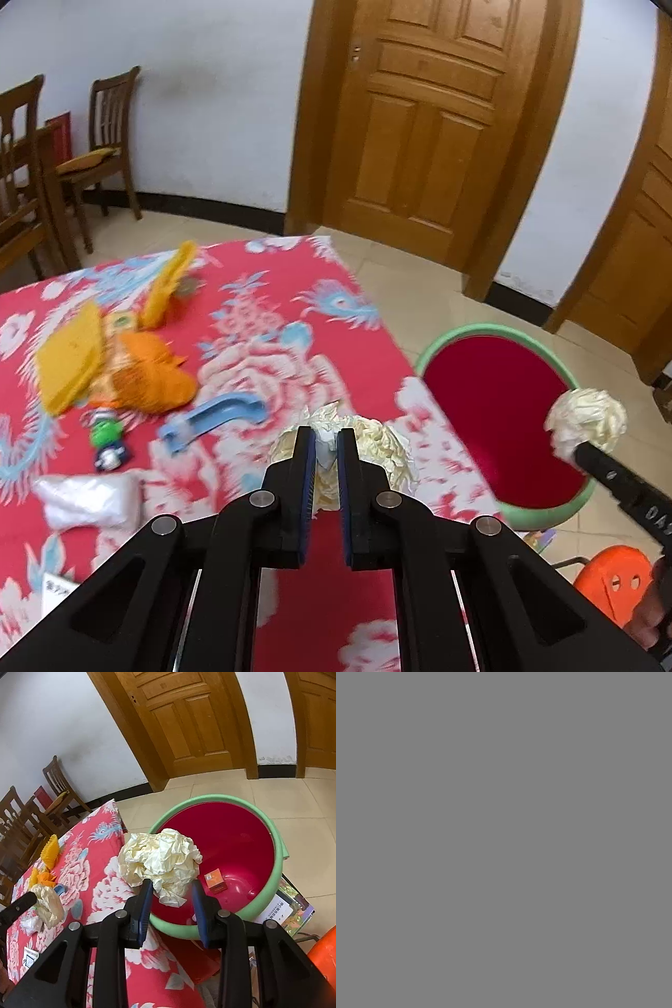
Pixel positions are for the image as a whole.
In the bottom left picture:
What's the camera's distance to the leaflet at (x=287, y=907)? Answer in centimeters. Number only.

29.5

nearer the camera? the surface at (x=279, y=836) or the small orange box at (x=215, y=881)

surface at (x=279, y=836)

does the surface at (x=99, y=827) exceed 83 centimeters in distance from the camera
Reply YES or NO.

NO

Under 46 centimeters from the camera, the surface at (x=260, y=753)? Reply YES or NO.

NO

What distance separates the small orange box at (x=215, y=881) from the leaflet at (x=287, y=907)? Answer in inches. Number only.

8.6

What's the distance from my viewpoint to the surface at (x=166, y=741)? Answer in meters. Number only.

1.280

